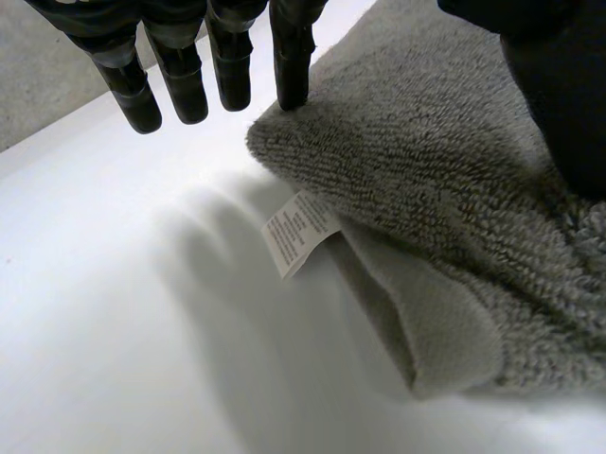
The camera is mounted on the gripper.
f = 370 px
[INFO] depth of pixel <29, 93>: 53.0 centimeters
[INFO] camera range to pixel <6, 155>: 50.7 centimeters
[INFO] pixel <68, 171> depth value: 37.0 centimeters
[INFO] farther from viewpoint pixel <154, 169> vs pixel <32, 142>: pixel <32, 142>
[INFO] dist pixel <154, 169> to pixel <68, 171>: 13.5 centimeters
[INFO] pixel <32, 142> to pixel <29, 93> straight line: 7.8 centimeters
